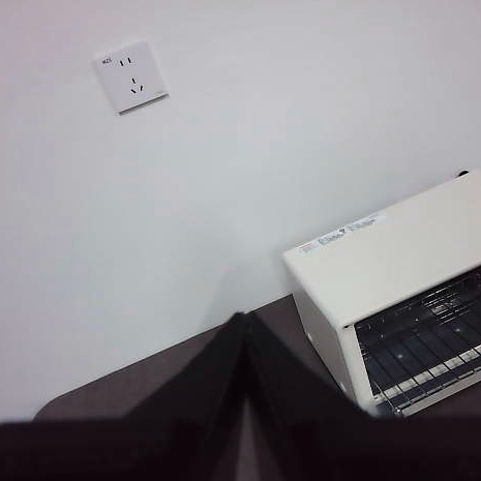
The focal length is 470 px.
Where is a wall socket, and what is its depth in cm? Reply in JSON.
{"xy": [130, 77], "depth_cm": 74.3}
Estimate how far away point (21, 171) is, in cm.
75.8
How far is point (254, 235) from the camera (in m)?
0.911
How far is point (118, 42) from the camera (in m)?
0.719
